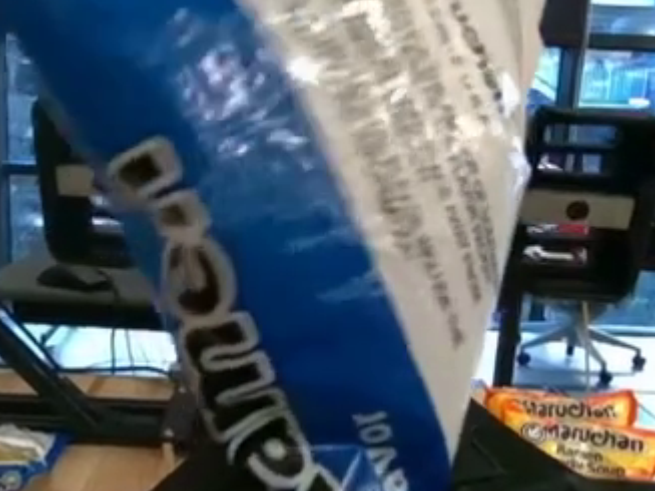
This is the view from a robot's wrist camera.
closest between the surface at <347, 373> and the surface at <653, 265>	the surface at <347, 373>
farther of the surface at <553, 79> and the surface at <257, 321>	the surface at <553, 79>
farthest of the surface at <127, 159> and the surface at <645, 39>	the surface at <645, 39>
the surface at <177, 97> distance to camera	0.064 metres
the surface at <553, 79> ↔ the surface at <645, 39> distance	0.526 metres
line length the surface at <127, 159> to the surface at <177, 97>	0.008 metres
